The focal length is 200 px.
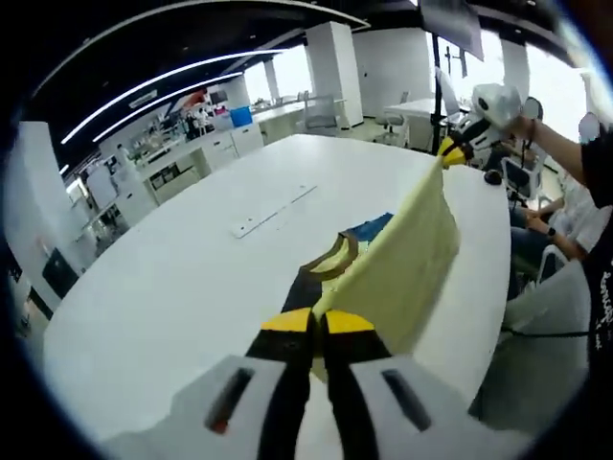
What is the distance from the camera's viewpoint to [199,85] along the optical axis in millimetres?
4725

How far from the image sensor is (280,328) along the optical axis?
0.09m

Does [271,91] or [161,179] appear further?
[271,91]

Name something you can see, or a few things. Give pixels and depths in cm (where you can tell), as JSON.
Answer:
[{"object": "chair", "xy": [535, 345]}, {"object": "garment", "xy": [402, 264]}, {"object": "table", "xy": [192, 278], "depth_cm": 39.9}]

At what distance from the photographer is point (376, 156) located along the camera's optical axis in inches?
29.63

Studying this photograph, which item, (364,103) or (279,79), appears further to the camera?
(279,79)

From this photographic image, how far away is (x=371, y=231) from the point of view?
1.383 ft

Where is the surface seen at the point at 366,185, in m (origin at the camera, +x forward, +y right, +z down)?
(0.587, 0.154, -0.121)

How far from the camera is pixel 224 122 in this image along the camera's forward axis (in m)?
2.39

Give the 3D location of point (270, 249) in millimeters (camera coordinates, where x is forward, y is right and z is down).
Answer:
(438, -98, 53)

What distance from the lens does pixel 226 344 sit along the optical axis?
0.899 ft

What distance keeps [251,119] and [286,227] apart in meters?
2.44

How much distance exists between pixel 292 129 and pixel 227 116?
1206 mm

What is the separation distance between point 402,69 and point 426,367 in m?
5.39

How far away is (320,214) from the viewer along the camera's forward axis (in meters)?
0.51

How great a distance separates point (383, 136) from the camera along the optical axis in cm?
316.4

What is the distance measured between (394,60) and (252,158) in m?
4.86
